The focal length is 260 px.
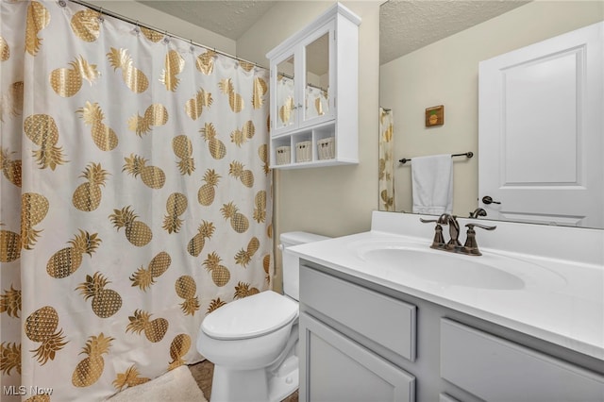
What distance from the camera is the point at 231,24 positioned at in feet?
6.70

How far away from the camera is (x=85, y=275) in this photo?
1253 mm

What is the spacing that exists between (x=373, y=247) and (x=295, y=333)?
0.58m

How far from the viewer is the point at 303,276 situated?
2.92ft

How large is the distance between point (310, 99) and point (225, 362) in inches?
50.3

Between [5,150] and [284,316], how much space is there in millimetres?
1447

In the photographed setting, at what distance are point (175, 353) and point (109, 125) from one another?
1303mm

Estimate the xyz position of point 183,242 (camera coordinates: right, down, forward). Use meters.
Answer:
(-0.70, 0.24, 1.52)

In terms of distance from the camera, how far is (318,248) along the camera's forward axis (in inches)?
36.6

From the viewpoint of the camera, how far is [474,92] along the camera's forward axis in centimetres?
94

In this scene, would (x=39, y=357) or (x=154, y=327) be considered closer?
(x=39, y=357)

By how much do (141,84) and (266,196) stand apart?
0.98 meters

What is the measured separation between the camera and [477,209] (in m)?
0.94

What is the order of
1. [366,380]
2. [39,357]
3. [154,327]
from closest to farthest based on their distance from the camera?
[366,380] → [39,357] → [154,327]

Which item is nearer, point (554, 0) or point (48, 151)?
point (554, 0)

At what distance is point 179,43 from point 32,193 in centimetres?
106

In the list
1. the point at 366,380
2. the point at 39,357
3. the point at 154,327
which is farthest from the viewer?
the point at 154,327

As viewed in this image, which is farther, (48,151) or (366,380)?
(48,151)

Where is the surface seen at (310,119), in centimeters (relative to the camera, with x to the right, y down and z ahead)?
(5, -42, 134)

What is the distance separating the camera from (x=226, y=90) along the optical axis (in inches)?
65.2

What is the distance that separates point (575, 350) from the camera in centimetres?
39

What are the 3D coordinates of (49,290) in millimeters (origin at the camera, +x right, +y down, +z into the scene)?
(-1147, 405, 1173)

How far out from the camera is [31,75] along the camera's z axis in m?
1.12
